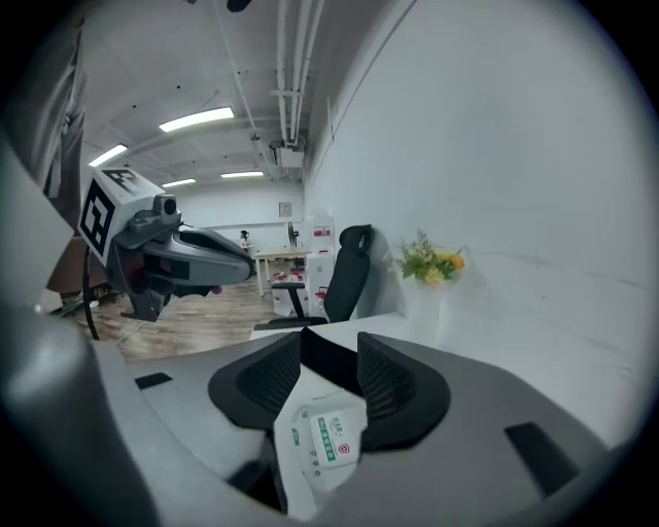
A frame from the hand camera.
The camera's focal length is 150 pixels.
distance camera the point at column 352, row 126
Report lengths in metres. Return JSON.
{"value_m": 0.927}

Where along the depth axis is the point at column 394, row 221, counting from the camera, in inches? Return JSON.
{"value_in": 25.2}

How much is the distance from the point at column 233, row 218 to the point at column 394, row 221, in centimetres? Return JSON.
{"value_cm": 568.8}

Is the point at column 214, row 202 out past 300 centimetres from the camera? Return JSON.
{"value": true}

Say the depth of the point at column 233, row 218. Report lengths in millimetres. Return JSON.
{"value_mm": 4791}

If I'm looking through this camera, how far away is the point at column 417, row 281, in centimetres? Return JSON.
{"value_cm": 36.4}

